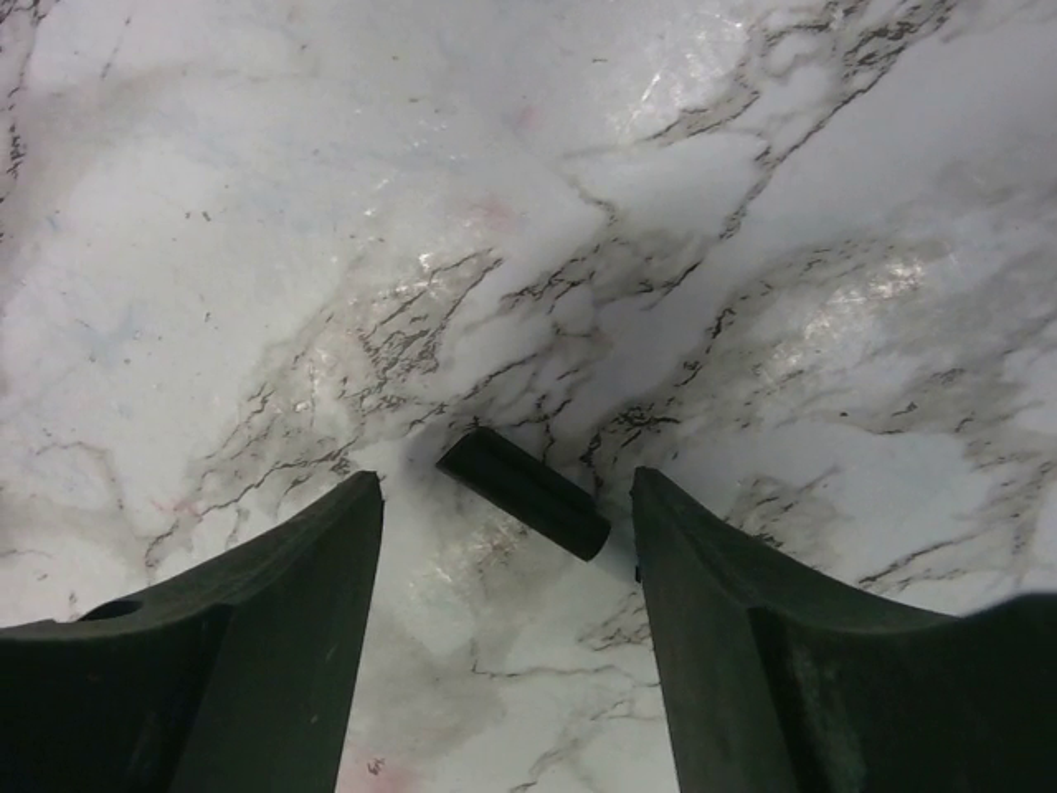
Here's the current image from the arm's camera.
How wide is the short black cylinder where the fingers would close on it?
1.4 centimeters

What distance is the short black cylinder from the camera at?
15.0 centimeters

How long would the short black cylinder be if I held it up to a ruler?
4.2 centimeters

